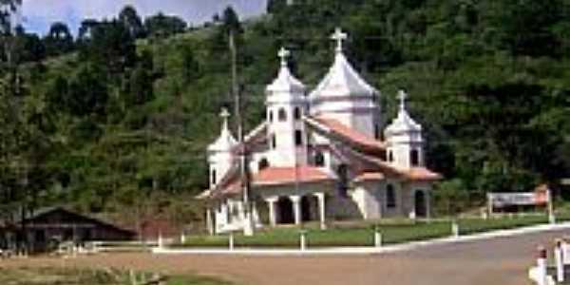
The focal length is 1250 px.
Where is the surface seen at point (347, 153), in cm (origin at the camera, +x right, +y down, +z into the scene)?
(383, 67, 7662)

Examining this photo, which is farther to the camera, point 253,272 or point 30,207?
point 30,207

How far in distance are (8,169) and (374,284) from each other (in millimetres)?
44225

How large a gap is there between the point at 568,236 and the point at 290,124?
33.3 metres

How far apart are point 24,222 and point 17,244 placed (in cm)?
273

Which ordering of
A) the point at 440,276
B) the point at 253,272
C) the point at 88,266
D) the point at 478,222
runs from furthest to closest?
the point at 478,222
the point at 88,266
the point at 253,272
the point at 440,276

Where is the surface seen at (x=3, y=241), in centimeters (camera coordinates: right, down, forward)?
(-1646, 580, 7275)

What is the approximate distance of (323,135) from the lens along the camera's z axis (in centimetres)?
7738

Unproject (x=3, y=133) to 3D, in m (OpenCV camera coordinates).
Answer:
(-15.85, -0.51, 70.06)

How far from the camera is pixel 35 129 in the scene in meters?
75.2

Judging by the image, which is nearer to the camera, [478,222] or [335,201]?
[478,222]

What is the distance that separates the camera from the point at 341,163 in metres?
76.6

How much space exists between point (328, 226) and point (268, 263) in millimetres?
24758

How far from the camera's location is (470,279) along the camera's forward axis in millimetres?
29391

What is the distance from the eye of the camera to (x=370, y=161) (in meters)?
77.0

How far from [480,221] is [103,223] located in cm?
2922

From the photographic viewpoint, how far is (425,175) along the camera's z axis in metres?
78.4

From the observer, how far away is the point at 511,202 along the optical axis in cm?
6994

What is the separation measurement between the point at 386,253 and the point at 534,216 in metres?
20.4

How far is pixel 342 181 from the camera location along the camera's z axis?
76.0 meters

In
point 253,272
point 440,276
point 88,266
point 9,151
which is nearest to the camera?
point 440,276

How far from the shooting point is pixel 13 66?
7494 cm
